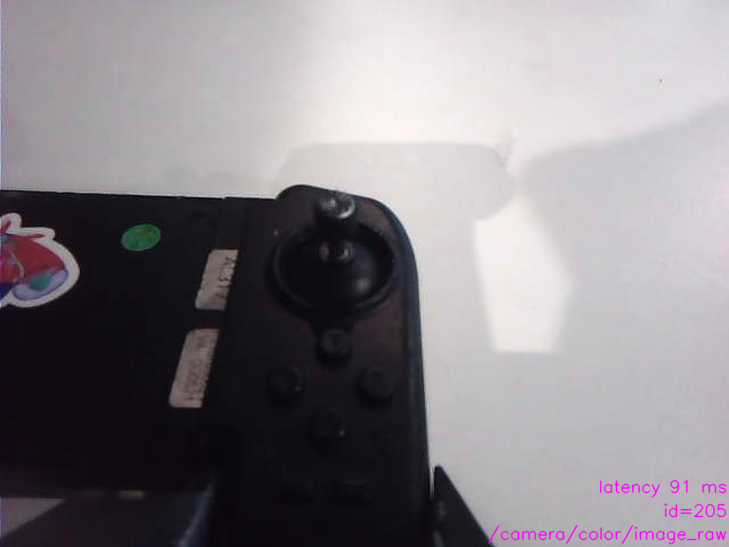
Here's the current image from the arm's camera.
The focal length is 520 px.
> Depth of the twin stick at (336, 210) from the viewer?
Approximately 109 mm.
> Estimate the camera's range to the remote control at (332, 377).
Approximately 106 mm.
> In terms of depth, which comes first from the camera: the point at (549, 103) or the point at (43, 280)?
The point at (43, 280).
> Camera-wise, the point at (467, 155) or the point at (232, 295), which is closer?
The point at (232, 295).
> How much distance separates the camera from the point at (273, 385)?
Approximately 104 mm.
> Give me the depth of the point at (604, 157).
Approximately 202 mm.
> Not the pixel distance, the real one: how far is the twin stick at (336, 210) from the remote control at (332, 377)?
Approximately 35 mm.
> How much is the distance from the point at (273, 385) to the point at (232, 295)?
Approximately 27 mm.
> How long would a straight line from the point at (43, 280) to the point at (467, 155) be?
Approximately 146 mm.
